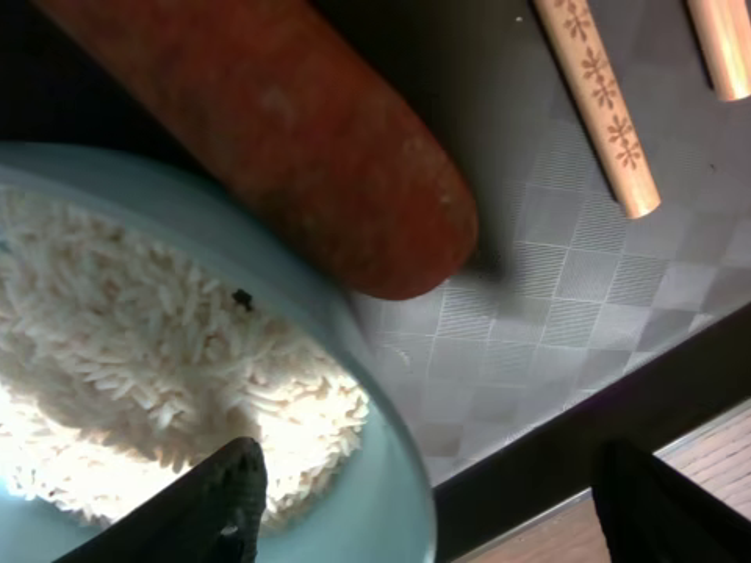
In the image seen by the wrist camera, must the arm shift upward or downward to aim at the white rice?
Up, in the image.
You're trying to reach the white rice. Move left or right?
Left for the white rice.
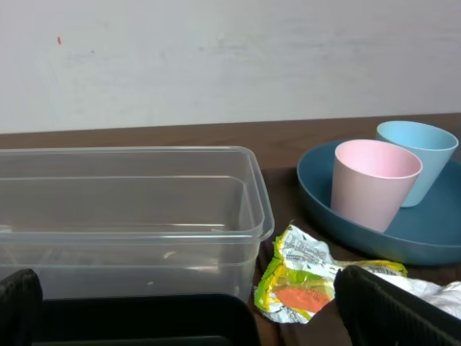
You're trying to reach the dark-blue plate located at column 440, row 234. Move left or right?
Right for the dark-blue plate.
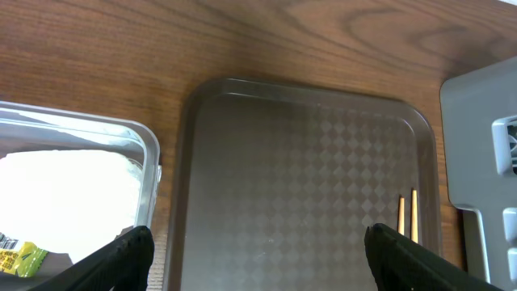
You're trying to reach the brown tray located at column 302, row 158. Move left or right?
Right for the brown tray.
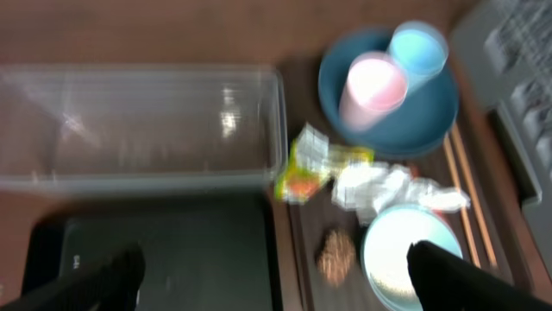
You're trying to reach the dark-blue plate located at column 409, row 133. Move left or right?
Right for the dark-blue plate.
